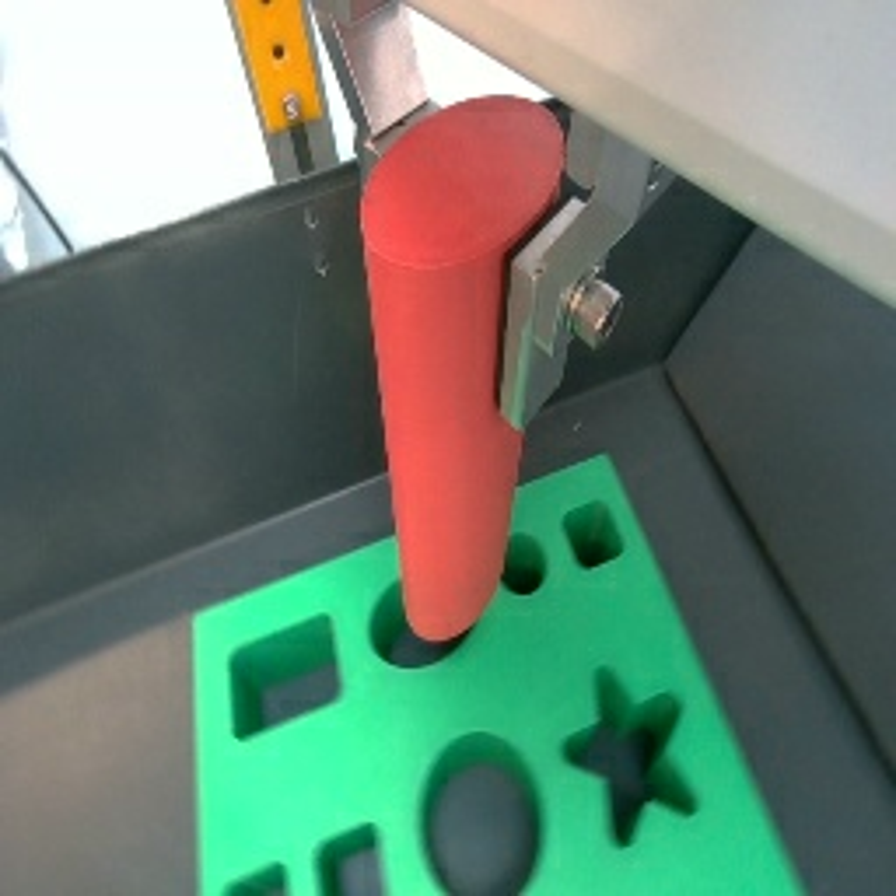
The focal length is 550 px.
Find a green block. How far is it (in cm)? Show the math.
Location: (316, 750)
Opposite edges: (197, 677), (705, 677)
Apparent size = 705 - 197 = 508 px
Physical size ≈ 24.1 cm
Depth = focal length × physical size / apparent size = 550 × 24.1 / 508 = 26.1 cm
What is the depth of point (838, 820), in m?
0.27
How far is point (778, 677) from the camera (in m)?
0.30
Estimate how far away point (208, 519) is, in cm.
34.7
